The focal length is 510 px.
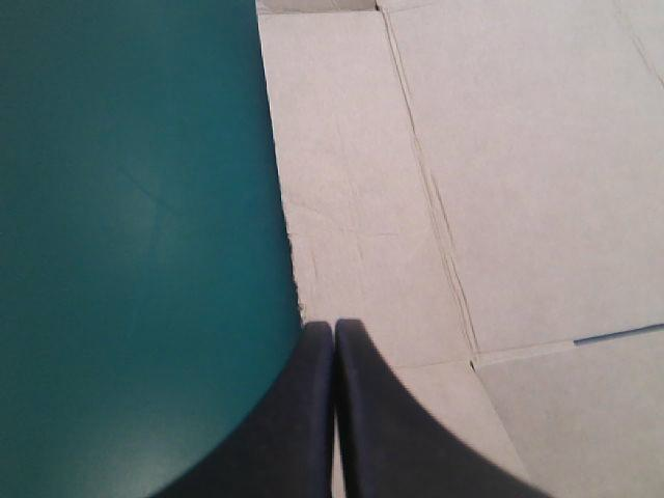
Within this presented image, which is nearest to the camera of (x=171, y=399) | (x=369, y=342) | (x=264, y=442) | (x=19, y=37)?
(x=264, y=442)

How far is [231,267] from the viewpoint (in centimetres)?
34.4

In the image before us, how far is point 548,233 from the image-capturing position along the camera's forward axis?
13.18 inches

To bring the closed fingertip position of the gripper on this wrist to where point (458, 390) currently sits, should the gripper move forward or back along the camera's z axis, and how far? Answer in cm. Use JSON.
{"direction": "forward", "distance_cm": 18.1}

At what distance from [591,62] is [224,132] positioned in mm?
280

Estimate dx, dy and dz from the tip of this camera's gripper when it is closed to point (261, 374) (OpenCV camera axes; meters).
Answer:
(-0.042, 0.060, 0.194)

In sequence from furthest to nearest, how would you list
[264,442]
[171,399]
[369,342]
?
[171,399], [369,342], [264,442]

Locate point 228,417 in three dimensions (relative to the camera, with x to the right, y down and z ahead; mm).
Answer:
(-59, 115, 305)

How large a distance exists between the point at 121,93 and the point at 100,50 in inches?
2.15

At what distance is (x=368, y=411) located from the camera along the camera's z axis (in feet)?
0.259

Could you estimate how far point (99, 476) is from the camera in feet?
0.977

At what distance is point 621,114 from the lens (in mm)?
367

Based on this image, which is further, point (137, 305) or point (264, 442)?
point (137, 305)

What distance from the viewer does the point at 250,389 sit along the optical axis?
1.020 feet

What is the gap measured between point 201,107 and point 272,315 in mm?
178

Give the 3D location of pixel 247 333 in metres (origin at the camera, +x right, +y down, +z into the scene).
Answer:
(-0.051, 0.070, 0.325)

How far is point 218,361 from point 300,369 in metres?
0.243

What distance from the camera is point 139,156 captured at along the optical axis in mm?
386

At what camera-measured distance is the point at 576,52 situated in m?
0.393

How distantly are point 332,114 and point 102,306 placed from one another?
210 mm

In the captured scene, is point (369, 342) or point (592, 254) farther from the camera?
point (592, 254)

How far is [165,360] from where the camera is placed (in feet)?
1.056

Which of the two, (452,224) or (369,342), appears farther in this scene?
(452,224)

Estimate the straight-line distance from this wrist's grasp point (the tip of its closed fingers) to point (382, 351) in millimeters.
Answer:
200

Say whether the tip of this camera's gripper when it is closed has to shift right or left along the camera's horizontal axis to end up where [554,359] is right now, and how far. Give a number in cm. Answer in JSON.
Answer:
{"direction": "right", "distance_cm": 13.1}

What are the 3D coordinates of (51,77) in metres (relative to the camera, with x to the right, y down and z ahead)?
(-0.227, -0.120, 0.426)

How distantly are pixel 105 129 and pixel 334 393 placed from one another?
1.192 feet
